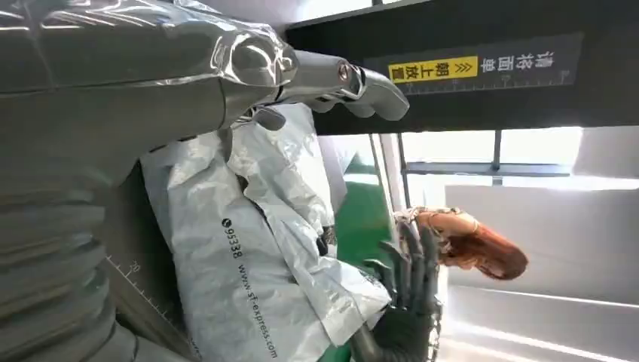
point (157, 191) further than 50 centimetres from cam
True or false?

false

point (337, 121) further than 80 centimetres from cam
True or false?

false

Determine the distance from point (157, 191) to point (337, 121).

about 25.1 centimetres

